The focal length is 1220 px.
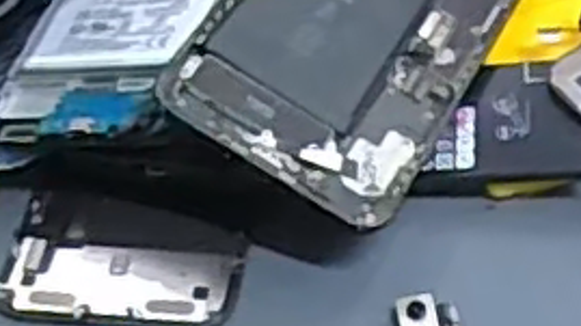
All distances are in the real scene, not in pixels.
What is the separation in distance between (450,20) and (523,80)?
31 millimetres

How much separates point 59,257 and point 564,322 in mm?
148

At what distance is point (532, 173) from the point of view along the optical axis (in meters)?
0.359

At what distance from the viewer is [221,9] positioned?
36.4cm

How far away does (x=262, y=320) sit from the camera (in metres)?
0.347

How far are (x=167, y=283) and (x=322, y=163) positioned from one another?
0.058m

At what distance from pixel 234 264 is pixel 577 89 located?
11.5cm

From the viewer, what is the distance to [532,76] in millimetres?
372

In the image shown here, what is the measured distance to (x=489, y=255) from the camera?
1.148ft

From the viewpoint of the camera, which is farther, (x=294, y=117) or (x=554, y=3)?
(x=554, y=3)

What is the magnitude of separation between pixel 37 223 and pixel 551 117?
159 millimetres

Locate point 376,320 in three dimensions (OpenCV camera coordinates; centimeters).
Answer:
(2.4, 4.4, 34.2)

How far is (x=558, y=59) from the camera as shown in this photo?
0.371m

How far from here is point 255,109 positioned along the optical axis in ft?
1.144

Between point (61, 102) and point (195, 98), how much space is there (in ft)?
0.153

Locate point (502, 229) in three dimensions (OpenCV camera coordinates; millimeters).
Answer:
(62, 20, 356)

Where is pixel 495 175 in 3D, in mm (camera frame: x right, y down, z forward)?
(61, 4, 360)

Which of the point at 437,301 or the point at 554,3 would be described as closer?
the point at 437,301

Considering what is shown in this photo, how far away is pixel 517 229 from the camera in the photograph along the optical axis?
0.355 metres

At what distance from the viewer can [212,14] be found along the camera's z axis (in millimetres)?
362
